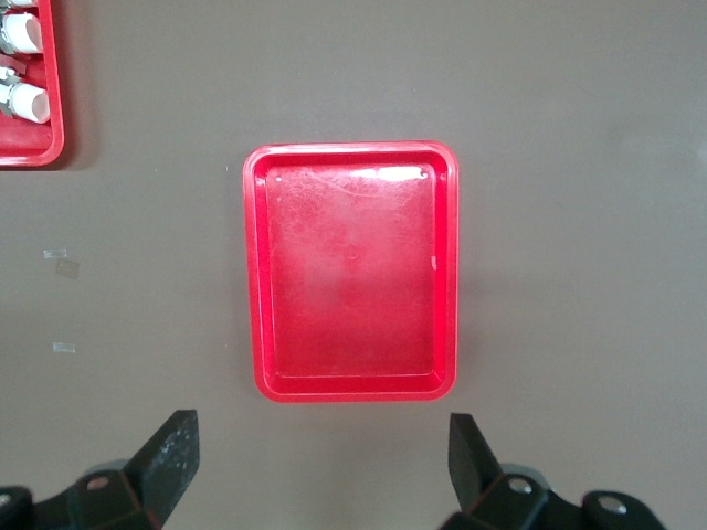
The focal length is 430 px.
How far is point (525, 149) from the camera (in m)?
0.548
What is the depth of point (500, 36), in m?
0.529
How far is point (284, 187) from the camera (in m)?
0.557
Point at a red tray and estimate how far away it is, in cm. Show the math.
Pixel: (351, 223)
Endpoints: (350, 143), (354, 399)
Span in pixels = sqrt((354 - 350)^2 + (399 - 143)^2) = 256 px
Actual span: about 33.2 cm
Distance from the camera = focal length * actual span / span in pixels = 430 * 33.2 / 256 = 55.8 cm
